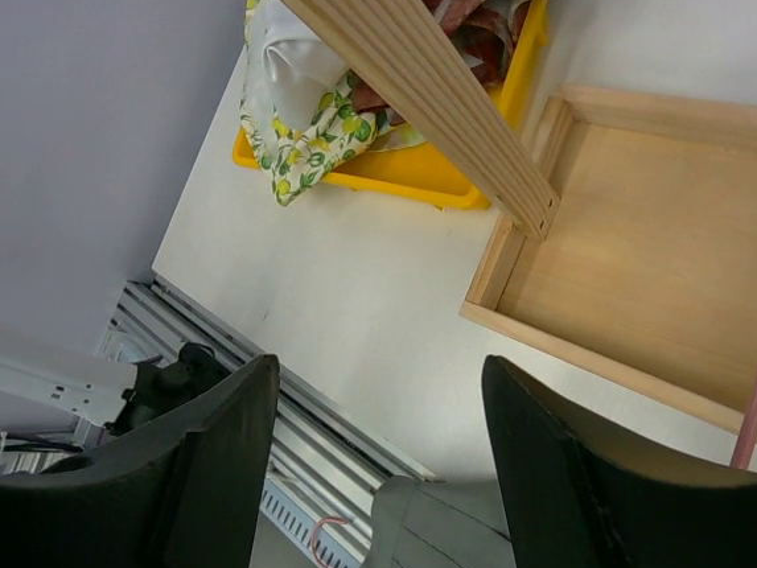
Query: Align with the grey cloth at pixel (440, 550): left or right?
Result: right
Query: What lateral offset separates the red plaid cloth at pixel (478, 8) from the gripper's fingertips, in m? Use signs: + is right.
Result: +0.089
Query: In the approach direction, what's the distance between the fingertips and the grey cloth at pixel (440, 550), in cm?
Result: 4.5
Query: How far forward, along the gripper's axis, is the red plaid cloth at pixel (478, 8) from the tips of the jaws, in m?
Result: 0.423
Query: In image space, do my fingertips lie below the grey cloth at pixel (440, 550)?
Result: no
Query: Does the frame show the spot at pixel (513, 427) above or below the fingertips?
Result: below
